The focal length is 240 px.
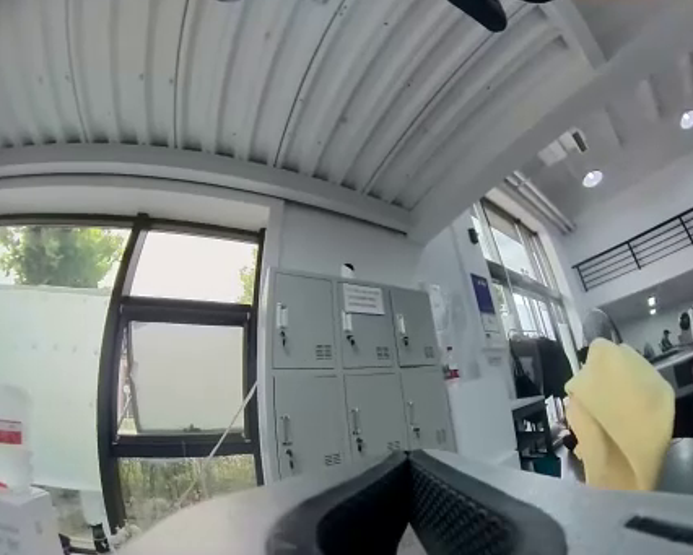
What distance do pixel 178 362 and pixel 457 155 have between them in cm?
252.4

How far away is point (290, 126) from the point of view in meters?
1.628

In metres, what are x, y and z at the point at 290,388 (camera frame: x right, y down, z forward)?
(-0.232, 0.419, 0.903)

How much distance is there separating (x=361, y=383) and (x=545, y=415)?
1976 millimetres

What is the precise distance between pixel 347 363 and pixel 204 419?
1.131 m

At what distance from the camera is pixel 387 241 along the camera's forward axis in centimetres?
220.9

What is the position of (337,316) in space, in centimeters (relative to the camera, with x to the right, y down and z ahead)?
(-4.4, 17.8, 114.0)

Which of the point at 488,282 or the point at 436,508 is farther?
the point at 488,282

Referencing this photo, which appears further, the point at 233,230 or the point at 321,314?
the point at 233,230

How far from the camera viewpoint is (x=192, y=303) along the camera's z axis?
62.84 inches

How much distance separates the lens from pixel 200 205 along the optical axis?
176.2 centimetres

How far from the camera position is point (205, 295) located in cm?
173.4

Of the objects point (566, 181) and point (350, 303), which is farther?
point (566, 181)

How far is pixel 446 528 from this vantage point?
51 millimetres

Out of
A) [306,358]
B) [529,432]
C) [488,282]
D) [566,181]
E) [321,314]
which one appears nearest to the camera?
[306,358]

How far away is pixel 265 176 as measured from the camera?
1.829m

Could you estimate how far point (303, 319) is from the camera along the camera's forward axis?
3.516 ft

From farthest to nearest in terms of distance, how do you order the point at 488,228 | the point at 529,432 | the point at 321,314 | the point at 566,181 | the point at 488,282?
the point at 566,181 → the point at 488,228 → the point at 488,282 → the point at 529,432 → the point at 321,314

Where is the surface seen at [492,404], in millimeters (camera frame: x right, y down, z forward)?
(866, 752, 1174)

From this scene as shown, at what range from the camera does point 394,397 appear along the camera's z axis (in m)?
1.035

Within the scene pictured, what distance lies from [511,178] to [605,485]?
5914mm

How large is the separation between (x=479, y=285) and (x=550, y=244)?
4504mm

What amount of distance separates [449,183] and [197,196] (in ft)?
6.158
